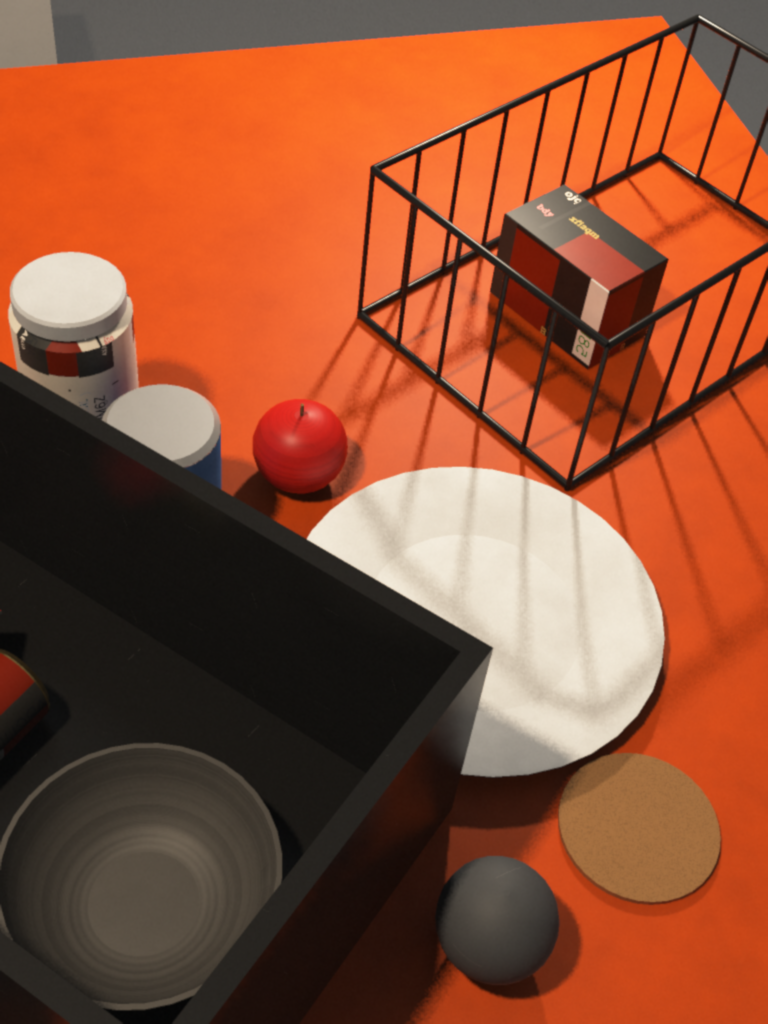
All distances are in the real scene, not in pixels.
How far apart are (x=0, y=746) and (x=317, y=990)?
0.739 ft

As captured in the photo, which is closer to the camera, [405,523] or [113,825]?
[113,825]

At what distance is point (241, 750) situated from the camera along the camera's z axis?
2.681ft

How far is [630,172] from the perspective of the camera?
123.1 centimetres

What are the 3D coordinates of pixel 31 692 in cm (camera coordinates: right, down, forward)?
(-20.4, 10.4, 78.2)

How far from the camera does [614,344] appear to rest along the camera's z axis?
0.87 meters

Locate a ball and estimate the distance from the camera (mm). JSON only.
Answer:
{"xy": [497, 920], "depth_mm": 698}

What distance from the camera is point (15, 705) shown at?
2.540 feet

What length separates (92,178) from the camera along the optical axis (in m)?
1.17

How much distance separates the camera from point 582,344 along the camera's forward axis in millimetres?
1053

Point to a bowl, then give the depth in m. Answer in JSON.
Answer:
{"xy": [137, 872], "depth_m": 0.757}

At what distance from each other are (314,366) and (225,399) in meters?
0.08

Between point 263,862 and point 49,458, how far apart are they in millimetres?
263

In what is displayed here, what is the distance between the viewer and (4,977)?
1.830 ft

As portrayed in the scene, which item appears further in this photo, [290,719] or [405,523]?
[405,523]

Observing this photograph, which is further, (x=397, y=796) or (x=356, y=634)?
(x=356, y=634)

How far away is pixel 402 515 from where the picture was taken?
3.075ft

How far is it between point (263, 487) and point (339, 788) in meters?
0.24

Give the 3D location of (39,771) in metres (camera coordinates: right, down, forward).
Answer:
(-0.203, 0.153, 0.797)
